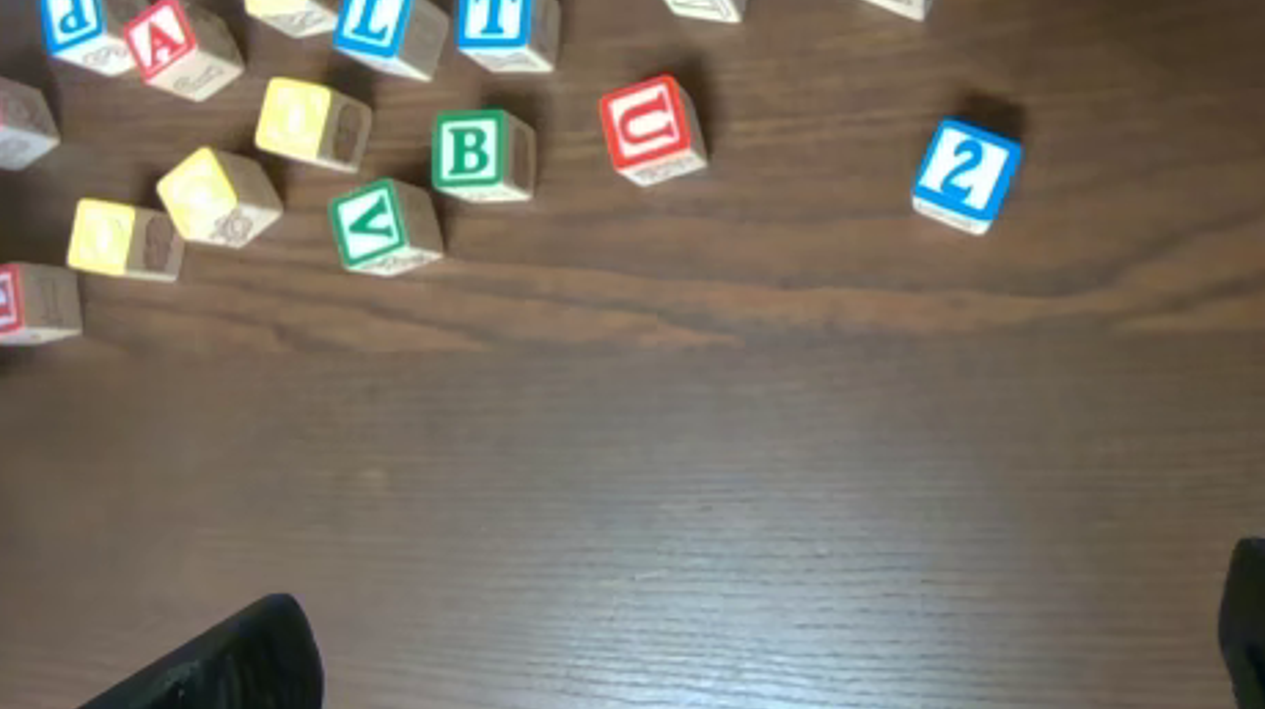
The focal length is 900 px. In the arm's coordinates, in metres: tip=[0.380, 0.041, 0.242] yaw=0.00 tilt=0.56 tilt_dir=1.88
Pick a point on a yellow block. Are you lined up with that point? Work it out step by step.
Yellow block: pixel (100, 245)
Spot straight below the gripper: (863, 474)
Offset right in the picture ≈ -0.321 m
Offset up in the picture ≈ 0.090 m
Picture right, in the arm's axes = (cos(yaw), sin(yaw)) = (cos(0.00), sin(0.00)) = (1.000, 0.000)
Picture up, in the arm's axes = (-sin(yaw), cos(yaw)) = (0.000, 1.000)
Move = offset right × picture right + offset up × picture up = -0.321 × (1.000, 0.000) + 0.090 × (0.000, 1.000) = (-0.321, 0.090) m
New position = tip + move = (0.380, 0.041) + (-0.321, 0.090) = (0.059, 0.131) m
Length of the move = √((-0.321)² + 0.090²) = 0.333 m
Lined up (within 0.02 m)? 0.333 ≥ 0.02, so no
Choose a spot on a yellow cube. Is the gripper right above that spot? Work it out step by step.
Yellow cube: pixel (215, 193)
Spot straight below the gripper: (863, 474)
Offset right in the picture ≈ -0.263 m
Offset up in the picture ≈ 0.110 m
Picture right, in the arm's axes = (cos(yaw), sin(yaw)) = (cos(0.00), sin(0.00)) = (1.000, 0.000)
Picture up, in the arm's axes = (-sin(yaw), cos(yaw)) = (0.000, 1.000)
Move = offset right × picture right + offset up × picture up = -0.263 × (1.000, 0.000) + 0.110 × (0.000, 1.000) = (-0.263, 0.110) m
New position = tip + move = (0.380, 0.041) + (-0.263, 0.110) = (0.117, 0.151) m
Length of the move = √((-0.263)² + 0.110²) = 0.285 m
Lined up (within 0.02 m)? 0.285 ≥ 0.02, so no
